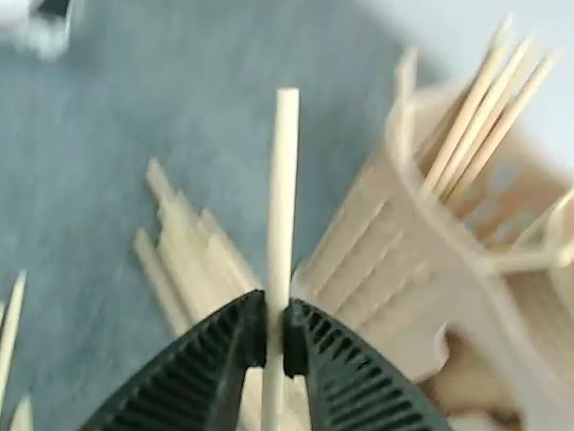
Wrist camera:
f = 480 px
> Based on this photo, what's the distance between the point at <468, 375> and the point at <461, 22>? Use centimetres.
35
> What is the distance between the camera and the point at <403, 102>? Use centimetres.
19
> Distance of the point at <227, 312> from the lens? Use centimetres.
11
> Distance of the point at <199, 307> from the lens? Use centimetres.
29
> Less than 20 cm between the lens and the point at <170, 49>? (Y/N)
N
